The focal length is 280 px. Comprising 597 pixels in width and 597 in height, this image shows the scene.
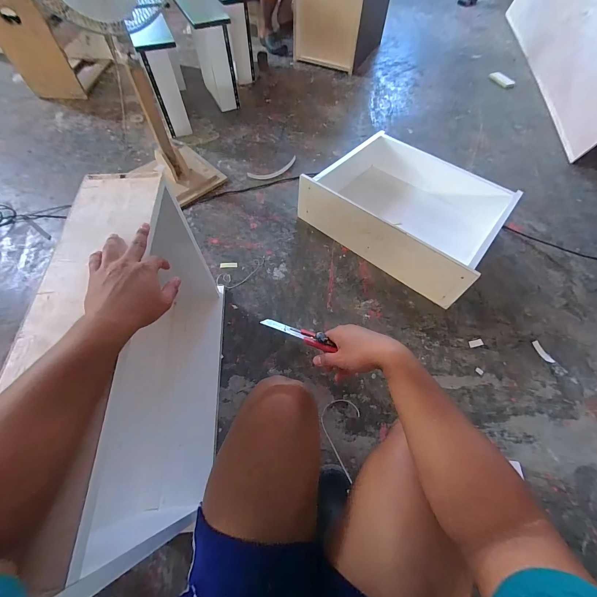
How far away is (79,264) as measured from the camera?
16.84 inches

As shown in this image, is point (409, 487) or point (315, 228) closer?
point (409, 487)

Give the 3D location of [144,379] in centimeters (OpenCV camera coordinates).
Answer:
(-39.5, 20.6, 70.5)

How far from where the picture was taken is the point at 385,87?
1.730m

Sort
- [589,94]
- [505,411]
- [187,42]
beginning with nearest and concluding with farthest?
[505,411] < [589,94] < [187,42]

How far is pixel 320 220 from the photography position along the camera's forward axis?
1.073 metres

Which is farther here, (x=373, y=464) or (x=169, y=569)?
(x=169, y=569)

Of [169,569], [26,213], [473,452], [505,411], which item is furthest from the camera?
[26,213]

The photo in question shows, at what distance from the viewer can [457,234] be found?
107.5cm

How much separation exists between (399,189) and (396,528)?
1167 millimetres

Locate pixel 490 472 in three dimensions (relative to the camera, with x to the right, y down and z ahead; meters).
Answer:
(0.214, 0.195, 0.308)

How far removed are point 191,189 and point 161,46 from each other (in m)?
0.562

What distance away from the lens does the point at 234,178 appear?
1261mm

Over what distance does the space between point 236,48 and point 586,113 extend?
1.851m

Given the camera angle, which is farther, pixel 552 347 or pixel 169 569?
pixel 552 347

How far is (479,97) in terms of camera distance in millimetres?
1720

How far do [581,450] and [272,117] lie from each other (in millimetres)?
1816

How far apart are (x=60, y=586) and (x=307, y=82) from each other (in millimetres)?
2154

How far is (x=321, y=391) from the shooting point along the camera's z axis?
2.670 feet

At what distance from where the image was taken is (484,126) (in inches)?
60.87

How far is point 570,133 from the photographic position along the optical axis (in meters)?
1.463

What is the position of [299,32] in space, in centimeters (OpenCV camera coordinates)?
(0.6, -164.4, 170.3)

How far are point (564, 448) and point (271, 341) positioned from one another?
85.8 centimetres
